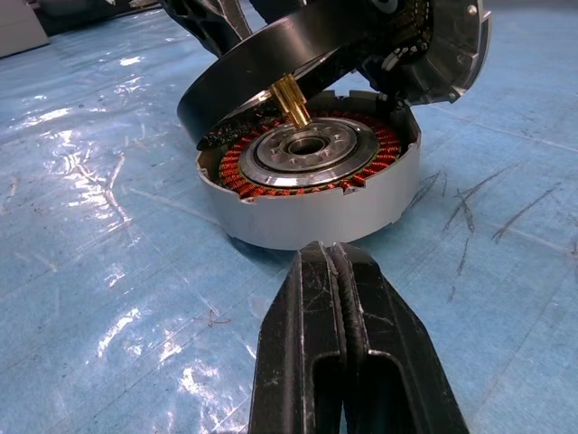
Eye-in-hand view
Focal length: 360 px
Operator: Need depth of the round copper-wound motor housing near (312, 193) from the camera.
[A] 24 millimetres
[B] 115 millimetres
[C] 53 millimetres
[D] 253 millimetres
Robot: B
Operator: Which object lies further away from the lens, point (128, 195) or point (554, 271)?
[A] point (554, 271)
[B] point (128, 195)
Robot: B
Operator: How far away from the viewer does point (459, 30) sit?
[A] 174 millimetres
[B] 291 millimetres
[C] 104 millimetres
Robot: C
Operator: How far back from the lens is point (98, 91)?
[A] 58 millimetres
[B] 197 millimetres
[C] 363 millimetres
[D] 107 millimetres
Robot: C
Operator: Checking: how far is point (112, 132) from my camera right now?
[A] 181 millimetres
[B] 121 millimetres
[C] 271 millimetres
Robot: C
